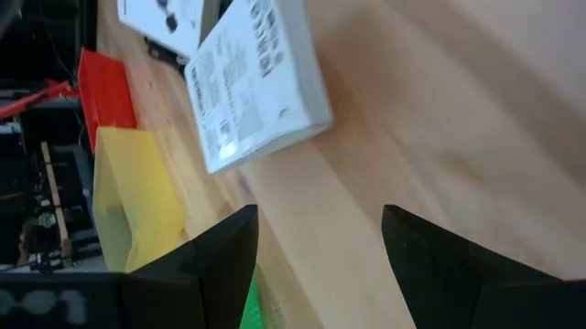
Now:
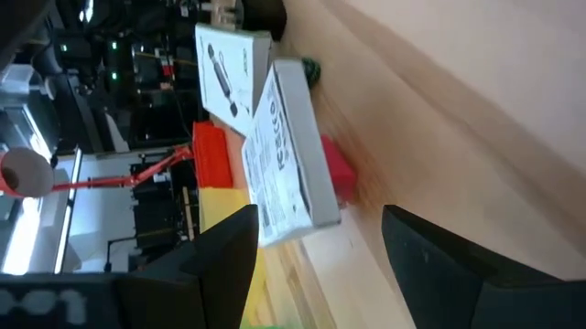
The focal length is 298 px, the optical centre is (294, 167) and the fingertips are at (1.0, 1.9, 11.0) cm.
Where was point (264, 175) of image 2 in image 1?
[230, 89]
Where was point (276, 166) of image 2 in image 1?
[255, 74]
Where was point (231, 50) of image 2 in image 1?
out of view
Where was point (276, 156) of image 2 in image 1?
[257, 63]
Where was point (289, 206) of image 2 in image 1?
[274, 114]
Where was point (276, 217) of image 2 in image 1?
[247, 130]
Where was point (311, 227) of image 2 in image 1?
[307, 128]
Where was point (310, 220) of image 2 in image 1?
[308, 120]
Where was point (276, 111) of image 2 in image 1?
[263, 13]
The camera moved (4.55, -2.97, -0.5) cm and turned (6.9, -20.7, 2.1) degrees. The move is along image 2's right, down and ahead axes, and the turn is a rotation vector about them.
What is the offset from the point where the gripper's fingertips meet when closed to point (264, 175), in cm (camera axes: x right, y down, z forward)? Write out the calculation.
In image 1: (230, 89)
Lens distortion: small
Without the rotation = (230, 89) rotated by (-6.9, 20.7, -2.1) degrees = (337, 128)
Parallax in x = 337 - 264 = 73 px
Pixels from centre = 337 - 294 = 43 px
Depth = (focal length × move right - pixels from centre × move ahead) / parallax = (298 × 4.55 - 43 × (-0.5)) / 73 = (1355.9 - (-21.5)) / 73 = 1377.4 / 73 = 18.9 cm
Right of the camera = (x - centre x) × depth / focal length = (264 - 294) × 18.9 / 298 = -1.9 cm
Down from the camera = (y - centre y) × depth / focal length = (175 - 167) × 18.9 / 298 = 0.5 cm
Offset = (right, down, depth) - fingertips = (-1.9, 0.5, 18.9) - (1.0, 1.9, 11.0) = (-2.9, -1.4, 7.9) cm
Between the fingers? no
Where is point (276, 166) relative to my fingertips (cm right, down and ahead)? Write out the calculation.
In image 1: (255, 74)
Lens distortion: small
Without the rotation = (255, 74) rotated by (-6.9, 20.7, -2.1) degrees = (361, 111)
Parallax in x = 361 - 276 = 85 px
Pixels from centre = 361 - 294 = 67 px
Depth = (focal length × move right - pixels from centre × move ahead) / parallax = (298 × 4.55 - 67 × (-0.5)) / 85 = (1355.9 - (-33.5)) / 85 = 1389.4 / 85 = 16.3 cm
Right of the camera = (x - centre x) × depth / focal length = (276 - 294) × 16.3 / 298 = -1.0 cm
Down from the camera = (y - centre y) × depth / focal length = (166 - 167) × 16.3 / 298 = -0.1 cm
Offset = (right, down, depth) - fingertips = (-1.0, -0.1, 16.3) - (1.0, 1.9, 11.0) = (-2.0, -2.0, 5.3) cm
Between the fingers? no
